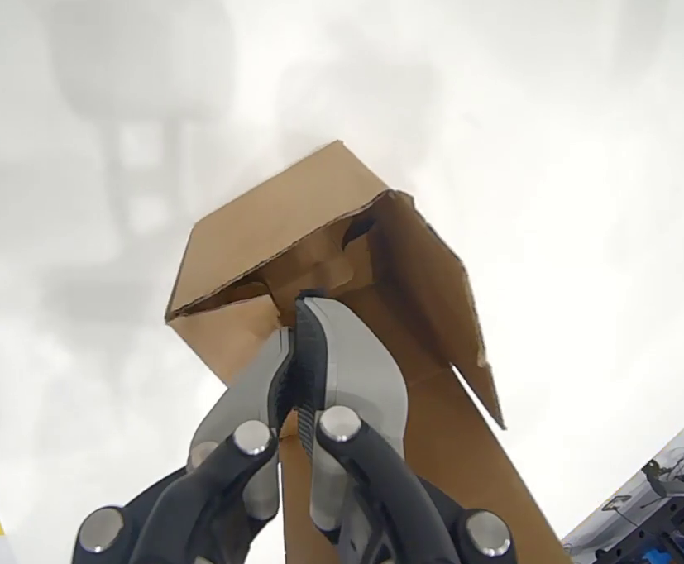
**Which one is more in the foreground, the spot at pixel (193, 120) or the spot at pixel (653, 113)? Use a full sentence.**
Comparing how far the spot at pixel (193, 120) and the spot at pixel (653, 113) are from the camera, the nearer is the spot at pixel (193, 120).

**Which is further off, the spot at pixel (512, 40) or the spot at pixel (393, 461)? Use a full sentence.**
Between the spot at pixel (512, 40) and the spot at pixel (393, 461), the one lying at greater depth is the spot at pixel (512, 40).

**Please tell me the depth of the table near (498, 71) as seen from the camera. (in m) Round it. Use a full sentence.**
The camera sees the table near (498, 71) at a depth of 0.19 metres.

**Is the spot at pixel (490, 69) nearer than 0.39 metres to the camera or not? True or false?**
true

